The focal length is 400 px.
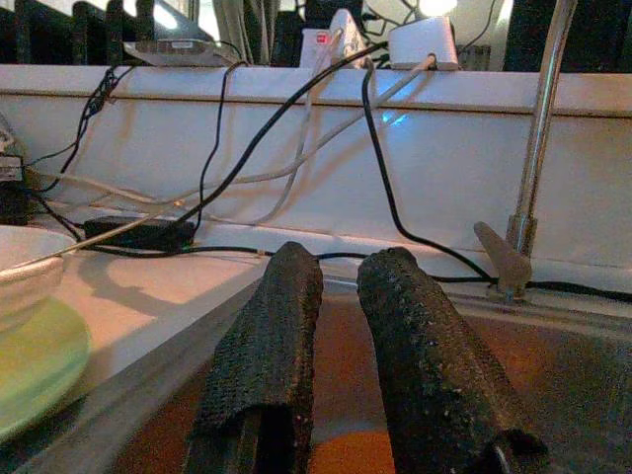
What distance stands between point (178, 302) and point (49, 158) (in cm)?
42.1

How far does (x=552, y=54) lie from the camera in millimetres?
369

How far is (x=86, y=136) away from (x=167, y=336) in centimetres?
43.4

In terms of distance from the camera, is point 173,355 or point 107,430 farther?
point 173,355

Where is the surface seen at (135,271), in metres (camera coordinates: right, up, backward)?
(-0.199, -0.041, -0.438)

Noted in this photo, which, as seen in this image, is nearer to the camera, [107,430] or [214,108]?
[107,430]

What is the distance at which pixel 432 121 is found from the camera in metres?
0.458

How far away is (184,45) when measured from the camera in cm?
46.2

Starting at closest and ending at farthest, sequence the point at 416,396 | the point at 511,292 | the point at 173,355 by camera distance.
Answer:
the point at 416,396 < the point at 173,355 < the point at 511,292

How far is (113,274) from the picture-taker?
422 millimetres

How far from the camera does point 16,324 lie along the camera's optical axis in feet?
0.678

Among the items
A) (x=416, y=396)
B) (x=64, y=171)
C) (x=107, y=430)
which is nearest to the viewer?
(x=416, y=396)

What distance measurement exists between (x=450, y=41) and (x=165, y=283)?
1.258 ft

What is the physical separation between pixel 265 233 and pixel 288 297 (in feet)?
1.516

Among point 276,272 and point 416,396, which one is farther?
point 276,272

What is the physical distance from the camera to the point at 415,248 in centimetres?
48.6

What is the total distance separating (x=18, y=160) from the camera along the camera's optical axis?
22.40 inches

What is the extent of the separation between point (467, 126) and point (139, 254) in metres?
0.415

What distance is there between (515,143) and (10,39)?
780 mm

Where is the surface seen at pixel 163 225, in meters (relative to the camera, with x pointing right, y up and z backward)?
(-0.205, 0.010, -0.533)

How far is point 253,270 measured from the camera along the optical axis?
1.515 feet

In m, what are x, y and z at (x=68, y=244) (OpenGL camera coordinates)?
(-0.157, -0.007, -0.250)

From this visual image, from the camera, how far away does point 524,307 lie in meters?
0.411
